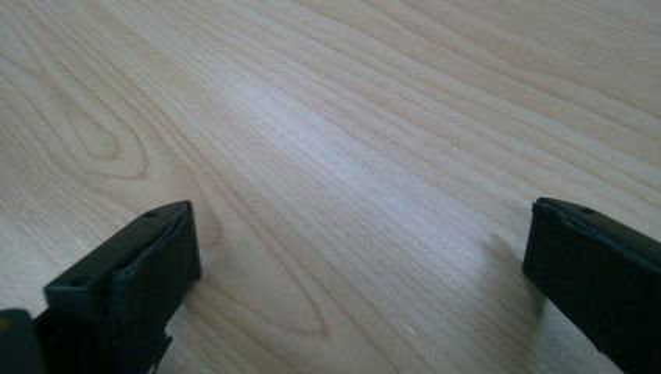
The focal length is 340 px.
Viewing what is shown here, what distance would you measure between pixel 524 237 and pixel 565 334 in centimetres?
2.7

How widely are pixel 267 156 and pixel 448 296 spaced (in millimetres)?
71

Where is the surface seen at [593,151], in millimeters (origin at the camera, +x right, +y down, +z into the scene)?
(91, -12, 116)

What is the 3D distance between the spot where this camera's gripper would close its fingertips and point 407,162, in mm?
23

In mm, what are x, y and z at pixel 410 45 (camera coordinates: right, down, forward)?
(33, -58, 140)

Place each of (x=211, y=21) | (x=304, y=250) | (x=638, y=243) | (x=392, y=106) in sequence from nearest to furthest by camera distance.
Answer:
(x=638, y=243) → (x=304, y=250) → (x=392, y=106) → (x=211, y=21)

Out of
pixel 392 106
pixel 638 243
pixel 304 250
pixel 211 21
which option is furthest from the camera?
pixel 211 21

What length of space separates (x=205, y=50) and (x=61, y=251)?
8.8 cm

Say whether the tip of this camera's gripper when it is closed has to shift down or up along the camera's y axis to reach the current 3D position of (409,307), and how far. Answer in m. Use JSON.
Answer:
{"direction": "down", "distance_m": 0.027}

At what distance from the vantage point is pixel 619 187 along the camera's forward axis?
110 mm

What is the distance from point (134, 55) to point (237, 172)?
0.238ft

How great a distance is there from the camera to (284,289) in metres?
0.095

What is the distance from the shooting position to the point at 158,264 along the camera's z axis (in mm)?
62

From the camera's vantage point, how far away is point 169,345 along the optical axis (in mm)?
86

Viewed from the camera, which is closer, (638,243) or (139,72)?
(638,243)

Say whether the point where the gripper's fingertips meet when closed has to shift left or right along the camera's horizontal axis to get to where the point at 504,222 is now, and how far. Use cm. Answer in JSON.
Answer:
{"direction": "right", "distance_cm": 4.5}

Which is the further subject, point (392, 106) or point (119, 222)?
point (392, 106)

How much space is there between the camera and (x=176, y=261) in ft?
0.229

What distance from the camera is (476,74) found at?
5.21 inches

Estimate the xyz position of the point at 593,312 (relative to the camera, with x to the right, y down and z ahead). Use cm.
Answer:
(5.2, 2.5, 6.7)

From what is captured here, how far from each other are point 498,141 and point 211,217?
9.9cm

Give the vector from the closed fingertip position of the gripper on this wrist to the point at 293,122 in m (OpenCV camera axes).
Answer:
(-0.022, -0.030, 0.009)

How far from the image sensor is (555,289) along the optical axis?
0.076m

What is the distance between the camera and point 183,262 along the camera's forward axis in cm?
7.3

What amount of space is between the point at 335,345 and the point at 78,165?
0.100 meters

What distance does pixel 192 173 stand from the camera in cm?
11.1

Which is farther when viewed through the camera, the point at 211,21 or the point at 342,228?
the point at 211,21
